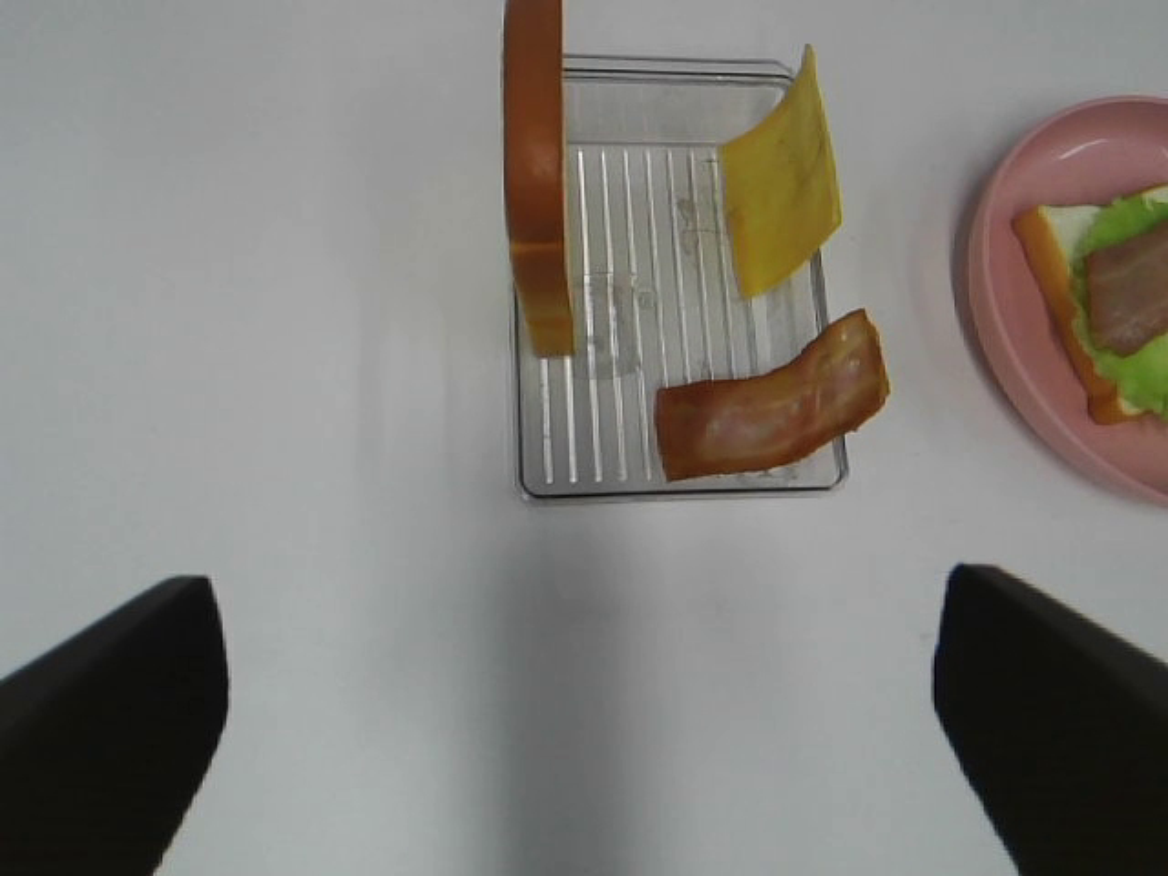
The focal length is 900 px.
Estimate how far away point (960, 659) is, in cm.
11.6
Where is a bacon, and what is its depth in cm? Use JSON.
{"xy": [752, 424], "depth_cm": 40.5}
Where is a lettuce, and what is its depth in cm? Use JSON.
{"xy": [1141, 373], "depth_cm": 41.5}
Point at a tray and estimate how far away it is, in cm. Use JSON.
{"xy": [663, 314], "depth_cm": 42.1}
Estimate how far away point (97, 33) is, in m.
0.42
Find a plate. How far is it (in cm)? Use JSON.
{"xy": [1101, 150], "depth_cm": 46.6}
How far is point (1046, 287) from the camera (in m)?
0.44
